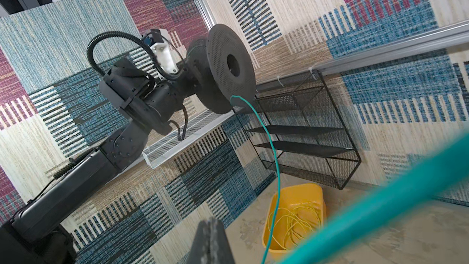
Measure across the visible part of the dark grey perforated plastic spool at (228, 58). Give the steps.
Actual size ~ 16.6 cm
Endpoints: (219, 24), (239, 95)
Size in the image = sqrt((239 - 219)**2 + (95 - 24)**2) = 74 px
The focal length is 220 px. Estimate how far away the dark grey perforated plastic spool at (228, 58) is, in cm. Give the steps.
Distance = focal length * actual size / size in the image = 220 * 16.6 / 74 = 49.4 cm
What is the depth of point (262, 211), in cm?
82.3
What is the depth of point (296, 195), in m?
0.744
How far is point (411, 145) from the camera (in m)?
0.560
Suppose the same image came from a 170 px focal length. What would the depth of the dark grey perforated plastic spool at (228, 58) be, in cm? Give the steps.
Distance = focal length * actual size / size in the image = 170 * 16.6 / 74 = 38.1 cm
